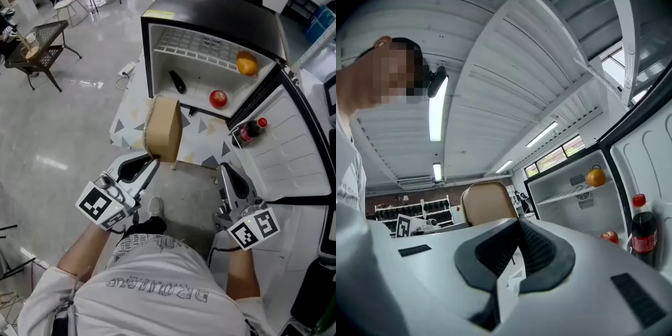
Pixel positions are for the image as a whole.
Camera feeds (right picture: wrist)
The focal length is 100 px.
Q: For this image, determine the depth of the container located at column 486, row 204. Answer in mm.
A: 204 millimetres.
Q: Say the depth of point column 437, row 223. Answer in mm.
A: 3015 millimetres.
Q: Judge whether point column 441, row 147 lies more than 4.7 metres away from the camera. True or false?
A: False.
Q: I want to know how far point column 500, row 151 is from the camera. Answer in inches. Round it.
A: 144 inches.
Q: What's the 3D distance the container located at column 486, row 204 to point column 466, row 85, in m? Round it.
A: 1.83 metres.
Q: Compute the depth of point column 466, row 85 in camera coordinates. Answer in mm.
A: 1283 millimetres.
